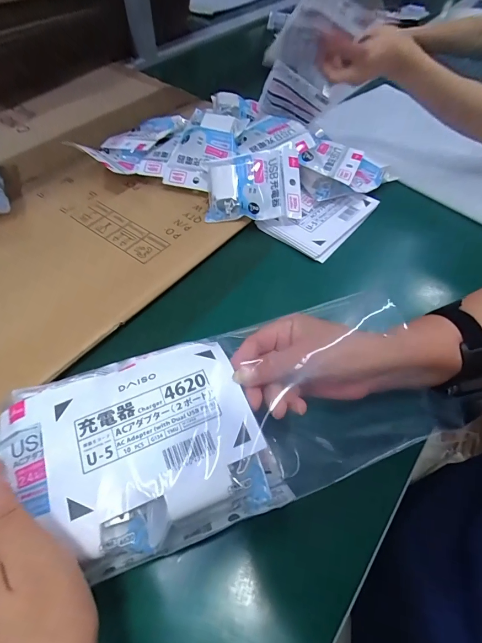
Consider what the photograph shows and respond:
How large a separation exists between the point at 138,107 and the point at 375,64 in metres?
0.432

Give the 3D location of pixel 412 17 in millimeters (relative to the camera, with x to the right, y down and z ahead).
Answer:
(495, -869, 1017)

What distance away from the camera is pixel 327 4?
405mm

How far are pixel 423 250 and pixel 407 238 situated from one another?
43 mm

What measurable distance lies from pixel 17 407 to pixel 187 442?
0.138 meters

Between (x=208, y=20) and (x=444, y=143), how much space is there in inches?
36.57

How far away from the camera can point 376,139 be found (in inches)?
23.43

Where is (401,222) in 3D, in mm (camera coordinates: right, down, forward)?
(262, -159, 560)

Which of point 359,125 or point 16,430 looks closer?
point 16,430

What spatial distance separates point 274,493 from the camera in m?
0.275

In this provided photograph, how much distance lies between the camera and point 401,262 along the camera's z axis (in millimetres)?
627

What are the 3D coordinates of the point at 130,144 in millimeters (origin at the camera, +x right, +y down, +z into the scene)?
(-169, -271, 535)

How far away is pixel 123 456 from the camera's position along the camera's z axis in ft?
0.768

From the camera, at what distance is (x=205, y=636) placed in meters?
0.237

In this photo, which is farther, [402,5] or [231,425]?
[402,5]

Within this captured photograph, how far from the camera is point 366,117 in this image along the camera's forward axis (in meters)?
0.601

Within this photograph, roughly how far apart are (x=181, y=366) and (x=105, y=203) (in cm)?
33.7

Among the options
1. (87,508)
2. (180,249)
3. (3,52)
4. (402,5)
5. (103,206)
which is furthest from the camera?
(402,5)

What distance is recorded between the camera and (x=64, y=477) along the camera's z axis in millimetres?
227

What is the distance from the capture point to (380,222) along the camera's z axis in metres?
0.565

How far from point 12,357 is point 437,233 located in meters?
0.668

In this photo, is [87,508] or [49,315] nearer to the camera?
[87,508]

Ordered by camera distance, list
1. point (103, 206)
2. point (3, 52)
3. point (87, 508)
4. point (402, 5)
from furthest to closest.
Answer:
point (402, 5) > point (3, 52) > point (103, 206) > point (87, 508)
